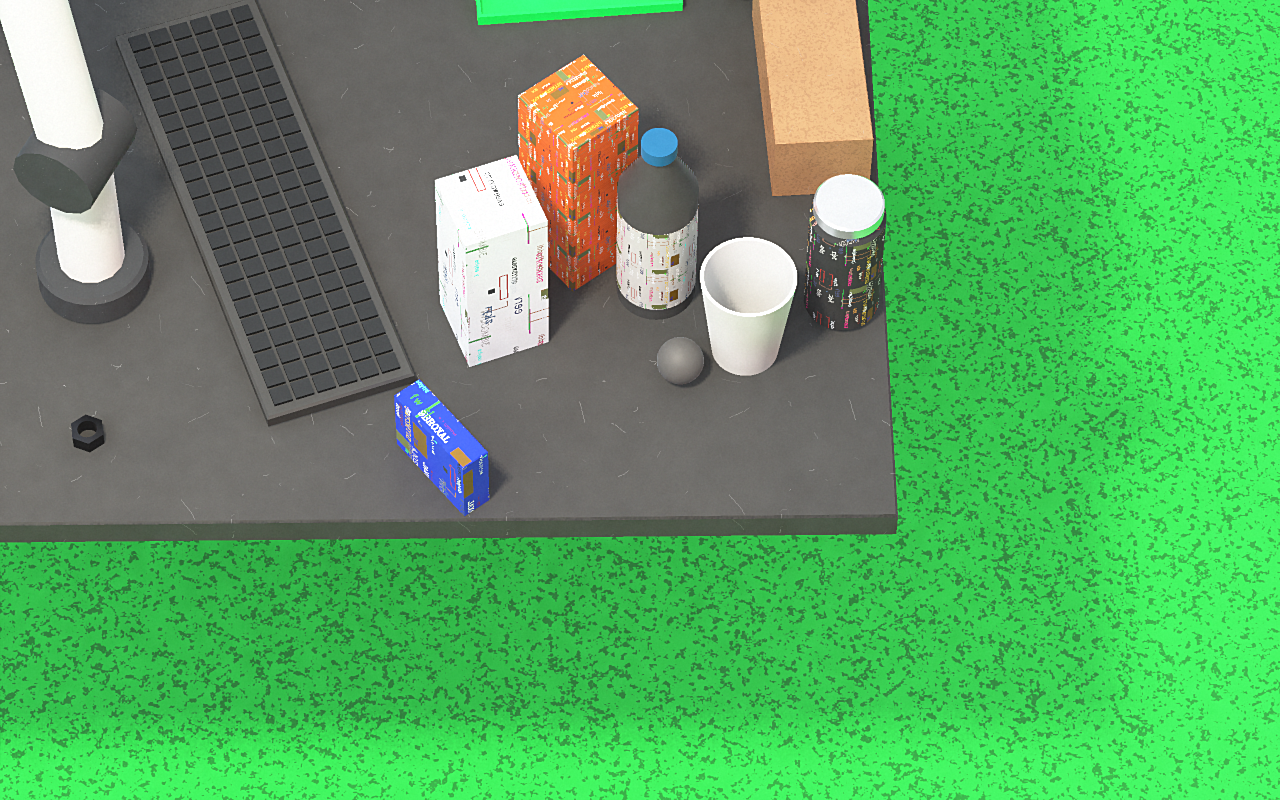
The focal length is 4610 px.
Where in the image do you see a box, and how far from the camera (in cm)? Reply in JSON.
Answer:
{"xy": [577, 164], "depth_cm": 379.5}

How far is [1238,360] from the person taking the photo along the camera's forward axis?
473.9cm

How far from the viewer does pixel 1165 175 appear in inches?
191.76

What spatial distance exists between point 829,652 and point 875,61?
741 millimetres

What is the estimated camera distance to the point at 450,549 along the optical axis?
4.601 meters

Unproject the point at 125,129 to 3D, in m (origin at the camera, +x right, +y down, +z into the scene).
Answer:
(-0.422, -0.222, 3.783)

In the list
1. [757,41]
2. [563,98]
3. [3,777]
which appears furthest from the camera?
[3,777]

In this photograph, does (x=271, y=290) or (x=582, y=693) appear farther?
(x=582, y=693)

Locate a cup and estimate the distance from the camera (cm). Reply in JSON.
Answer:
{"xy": [747, 302], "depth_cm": 390.3}

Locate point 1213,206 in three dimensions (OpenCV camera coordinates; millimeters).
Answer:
(603, -203, 4849)

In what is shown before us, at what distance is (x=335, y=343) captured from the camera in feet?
12.753

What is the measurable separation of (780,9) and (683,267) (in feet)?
0.927

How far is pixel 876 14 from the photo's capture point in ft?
16.364

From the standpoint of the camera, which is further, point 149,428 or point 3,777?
point 3,777

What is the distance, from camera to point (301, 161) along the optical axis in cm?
399.4

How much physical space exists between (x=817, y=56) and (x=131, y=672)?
3.315 ft

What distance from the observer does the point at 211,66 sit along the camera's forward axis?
13.300ft

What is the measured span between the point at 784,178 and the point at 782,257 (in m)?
0.156

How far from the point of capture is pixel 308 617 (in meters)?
4.554
